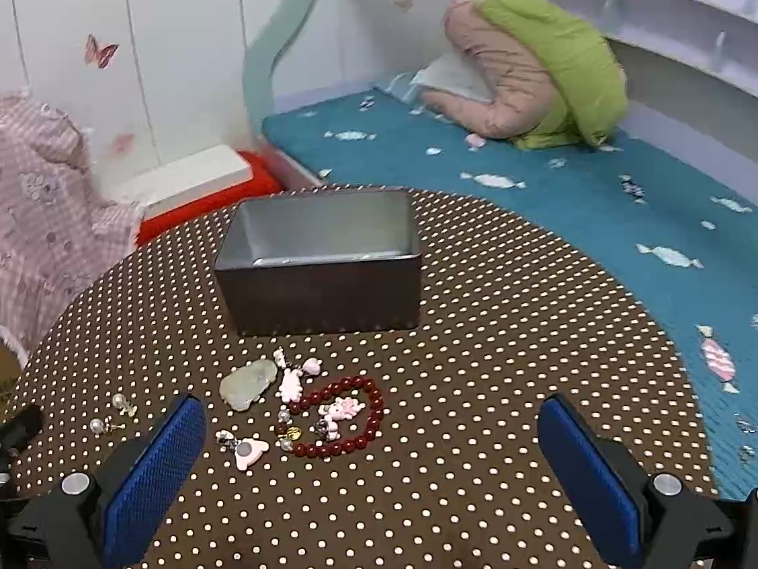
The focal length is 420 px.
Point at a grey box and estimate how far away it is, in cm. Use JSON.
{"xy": [324, 260], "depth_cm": 26.8}
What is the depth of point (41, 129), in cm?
81.4
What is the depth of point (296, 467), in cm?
23.1
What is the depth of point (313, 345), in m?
0.306
